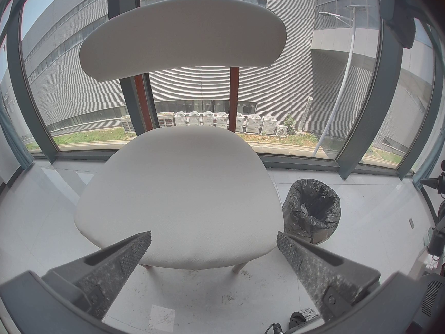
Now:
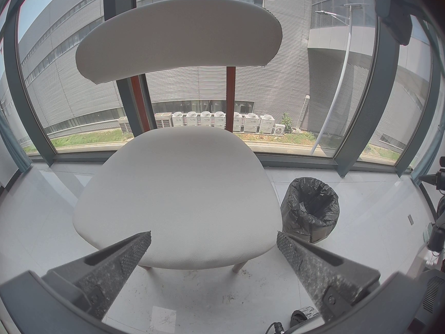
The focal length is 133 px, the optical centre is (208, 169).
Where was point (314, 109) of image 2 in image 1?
[317, 110]
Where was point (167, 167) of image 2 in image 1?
[169, 166]
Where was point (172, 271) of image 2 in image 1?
[172, 271]
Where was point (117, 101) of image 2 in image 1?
[120, 100]
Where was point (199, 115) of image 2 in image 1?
[201, 115]
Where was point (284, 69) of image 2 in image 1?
[287, 70]
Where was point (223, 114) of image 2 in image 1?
[226, 114]
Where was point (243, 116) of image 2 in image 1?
[246, 116]
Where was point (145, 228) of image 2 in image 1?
[145, 228]
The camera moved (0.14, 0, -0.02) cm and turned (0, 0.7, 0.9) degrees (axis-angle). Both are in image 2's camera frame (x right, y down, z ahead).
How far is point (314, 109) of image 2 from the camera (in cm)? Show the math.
Match in image 1: (317, 110)
Lens distortion: too large to triangulate
Estimated depth ≈ 64.7 cm
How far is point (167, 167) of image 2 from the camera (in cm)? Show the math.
Match in image 1: (169, 166)
Lens distortion: small
With the camera's turn undone = (169, 166) rotated by (0, -0.7, -0.9) degrees = (167, 167)
Shift in x = 167 − 167 = 0 px, too small to triangulate
Estimated depth ≈ 27.0 cm
